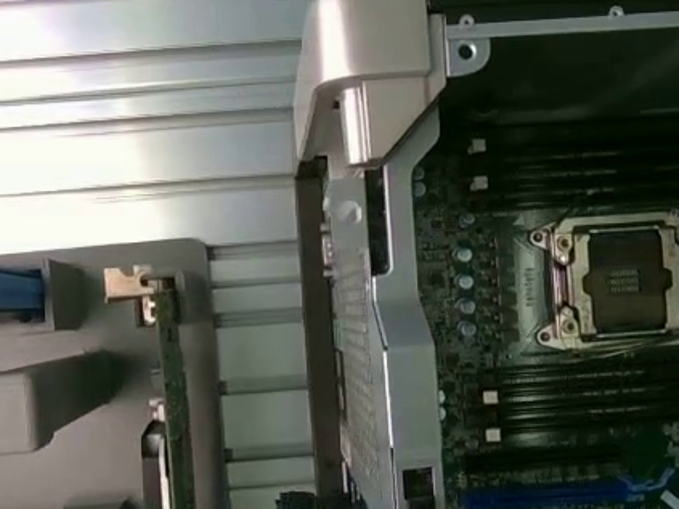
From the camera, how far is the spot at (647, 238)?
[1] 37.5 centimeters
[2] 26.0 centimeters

[1]

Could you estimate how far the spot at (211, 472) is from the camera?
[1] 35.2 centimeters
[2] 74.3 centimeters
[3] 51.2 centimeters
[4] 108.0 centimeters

[1]

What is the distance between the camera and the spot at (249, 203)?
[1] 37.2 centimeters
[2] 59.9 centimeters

[1]

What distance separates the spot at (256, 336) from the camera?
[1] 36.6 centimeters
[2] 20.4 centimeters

[1]

